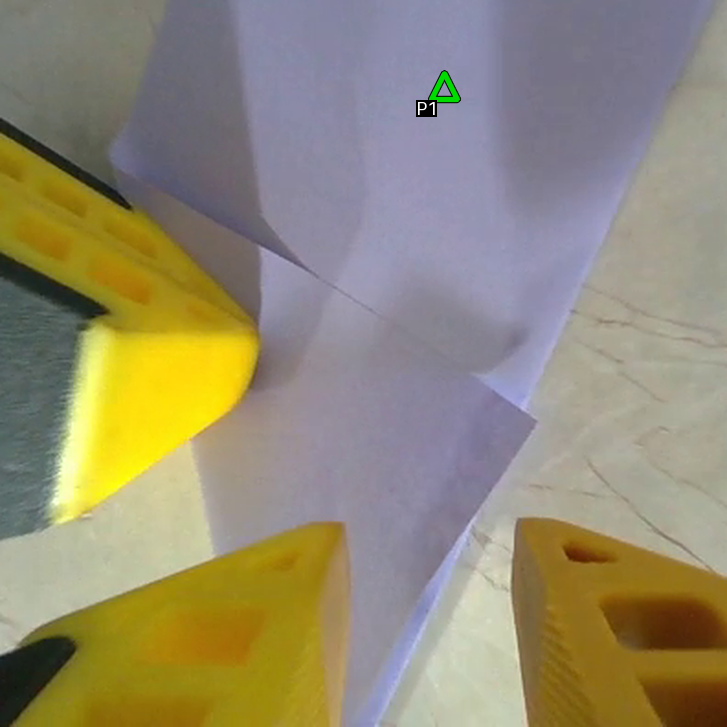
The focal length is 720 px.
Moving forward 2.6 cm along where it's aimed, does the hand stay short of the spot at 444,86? Yes.
